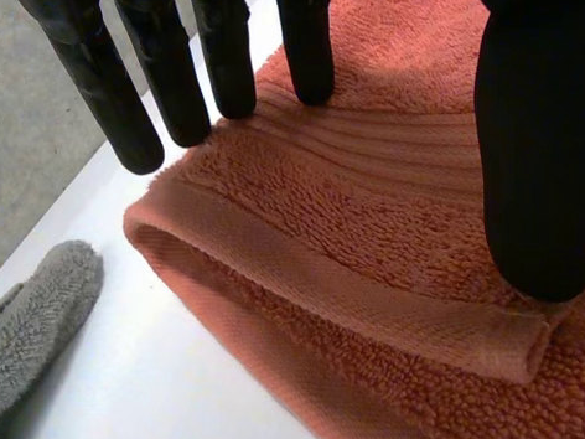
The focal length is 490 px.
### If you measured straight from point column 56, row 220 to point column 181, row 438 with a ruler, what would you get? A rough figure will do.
About 39 cm.

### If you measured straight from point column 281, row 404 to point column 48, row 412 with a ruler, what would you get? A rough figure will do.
About 14 cm.

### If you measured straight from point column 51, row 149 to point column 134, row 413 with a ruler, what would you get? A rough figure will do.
About 45 cm.

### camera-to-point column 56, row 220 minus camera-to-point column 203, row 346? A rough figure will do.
About 31 cm.

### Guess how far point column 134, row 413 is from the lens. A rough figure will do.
About 17 cm.

